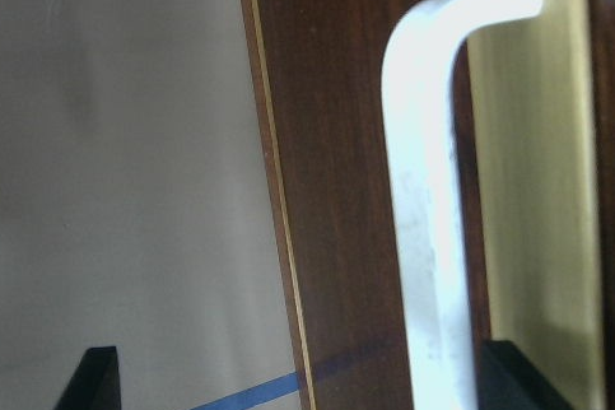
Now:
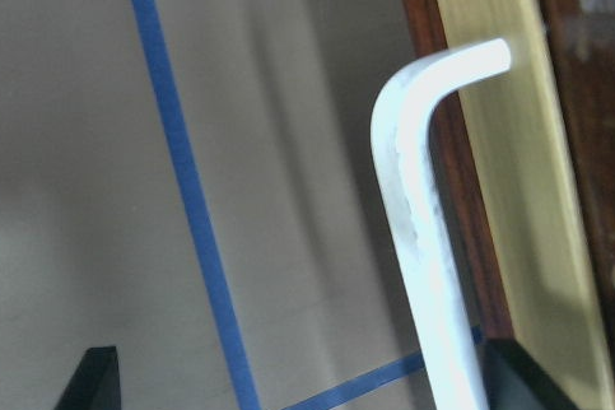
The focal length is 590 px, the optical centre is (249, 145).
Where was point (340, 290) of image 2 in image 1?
[49, 352]
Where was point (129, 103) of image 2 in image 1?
out of view
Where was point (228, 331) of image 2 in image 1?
out of view
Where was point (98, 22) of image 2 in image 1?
out of view
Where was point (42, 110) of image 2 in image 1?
out of view
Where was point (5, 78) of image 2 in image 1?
out of view
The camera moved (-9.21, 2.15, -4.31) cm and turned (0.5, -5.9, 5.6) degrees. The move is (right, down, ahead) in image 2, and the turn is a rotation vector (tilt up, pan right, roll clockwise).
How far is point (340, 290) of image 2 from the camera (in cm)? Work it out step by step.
Match in image 1: (49, 352)
Lens distortion: small
Without the rotation = (49, 352) rotated by (-0.5, 5.9, -5.6) degrees = (135, 367)
Disparity in x = 135 - 340 = -205 px
Pixels from centre = 135 - 249 = -114 px
Depth = (focal length · move right - pixels from centre · move ahead) / disparity = (590 · (-9.21) - (-114) · (-4.31)) / (-205) = (-5433.9 - 491.34) / (-205) = -5925.24 / (-205) = 28.9 cm
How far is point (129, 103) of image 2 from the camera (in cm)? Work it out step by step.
Match in image 1: out of view, so can't triangulate
Depth ≈ 25.2 cm
